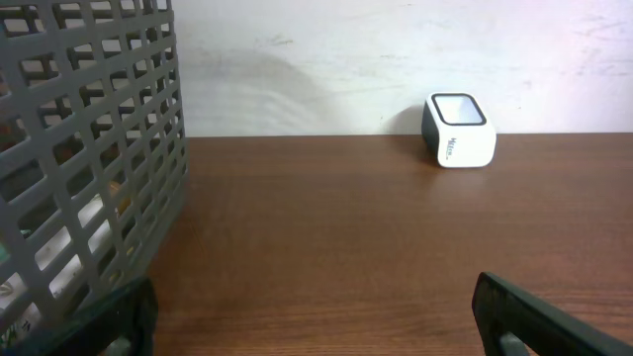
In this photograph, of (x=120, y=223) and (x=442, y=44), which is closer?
(x=120, y=223)

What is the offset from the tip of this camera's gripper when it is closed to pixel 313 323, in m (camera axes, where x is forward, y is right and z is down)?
(0.183, -0.003, 0.091)

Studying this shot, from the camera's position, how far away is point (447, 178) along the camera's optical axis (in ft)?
1.601

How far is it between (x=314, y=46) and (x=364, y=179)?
245 mm

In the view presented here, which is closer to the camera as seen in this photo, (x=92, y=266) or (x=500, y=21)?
(x=92, y=266)

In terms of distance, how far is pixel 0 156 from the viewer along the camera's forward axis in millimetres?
147

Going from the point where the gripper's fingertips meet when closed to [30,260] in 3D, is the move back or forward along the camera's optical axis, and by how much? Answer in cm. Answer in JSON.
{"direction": "forward", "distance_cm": 7.1}

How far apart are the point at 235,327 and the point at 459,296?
0.676ft

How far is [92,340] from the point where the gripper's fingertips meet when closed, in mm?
55

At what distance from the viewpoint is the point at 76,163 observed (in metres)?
0.198

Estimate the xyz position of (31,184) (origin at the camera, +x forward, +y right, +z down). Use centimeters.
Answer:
(17.4, -15.7, 0.3)

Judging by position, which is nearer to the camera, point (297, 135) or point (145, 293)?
point (145, 293)

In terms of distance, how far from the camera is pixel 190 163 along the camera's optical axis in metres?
0.543

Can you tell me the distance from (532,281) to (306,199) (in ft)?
0.890

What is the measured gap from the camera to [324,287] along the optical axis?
313 millimetres

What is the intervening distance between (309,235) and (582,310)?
26.9 centimetres

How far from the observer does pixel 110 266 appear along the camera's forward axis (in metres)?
0.248

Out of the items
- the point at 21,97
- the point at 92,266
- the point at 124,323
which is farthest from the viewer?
the point at 92,266

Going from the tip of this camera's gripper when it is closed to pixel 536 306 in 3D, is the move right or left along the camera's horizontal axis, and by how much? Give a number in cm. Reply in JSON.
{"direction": "right", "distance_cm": 5.1}

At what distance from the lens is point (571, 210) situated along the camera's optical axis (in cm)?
41.3

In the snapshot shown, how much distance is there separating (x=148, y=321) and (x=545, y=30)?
691mm

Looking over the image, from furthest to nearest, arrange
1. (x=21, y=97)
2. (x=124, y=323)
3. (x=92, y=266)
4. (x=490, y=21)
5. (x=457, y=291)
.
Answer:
1. (x=490, y=21)
2. (x=457, y=291)
3. (x=92, y=266)
4. (x=21, y=97)
5. (x=124, y=323)

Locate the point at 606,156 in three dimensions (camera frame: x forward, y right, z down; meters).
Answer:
(0.541, 0.492, -0.039)

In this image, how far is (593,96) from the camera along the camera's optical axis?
1.984ft

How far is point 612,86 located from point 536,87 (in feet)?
0.474

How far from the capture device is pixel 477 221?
396 mm

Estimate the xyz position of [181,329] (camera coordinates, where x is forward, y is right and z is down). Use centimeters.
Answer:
(27.4, -11.7, 12.9)
